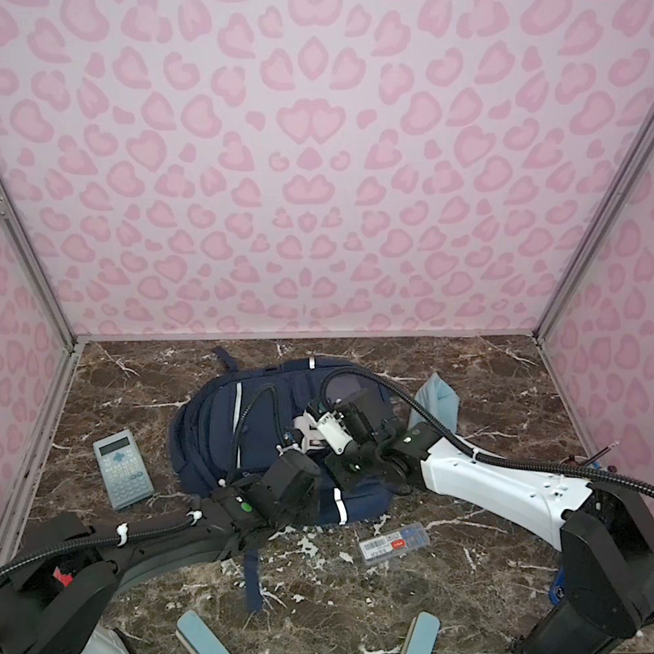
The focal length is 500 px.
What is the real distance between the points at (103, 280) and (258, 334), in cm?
38.7
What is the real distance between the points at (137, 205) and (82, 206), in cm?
11.0
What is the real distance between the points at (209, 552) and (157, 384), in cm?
62.1
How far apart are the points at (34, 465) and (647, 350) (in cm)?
123.6
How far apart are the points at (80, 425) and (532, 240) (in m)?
1.053
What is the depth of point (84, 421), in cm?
108.1
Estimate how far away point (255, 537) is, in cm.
62.0
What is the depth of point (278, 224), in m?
1.043
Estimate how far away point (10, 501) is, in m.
1.014
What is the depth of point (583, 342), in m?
1.126
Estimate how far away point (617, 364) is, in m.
1.019
